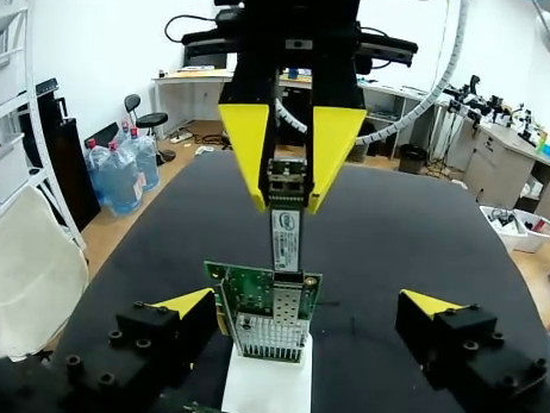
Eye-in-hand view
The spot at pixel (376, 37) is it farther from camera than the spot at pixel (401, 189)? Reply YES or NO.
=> NO
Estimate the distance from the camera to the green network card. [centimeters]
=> about 14.8 cm
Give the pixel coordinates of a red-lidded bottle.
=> red-lidded bottle not visible
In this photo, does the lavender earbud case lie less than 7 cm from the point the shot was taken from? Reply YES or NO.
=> not visible
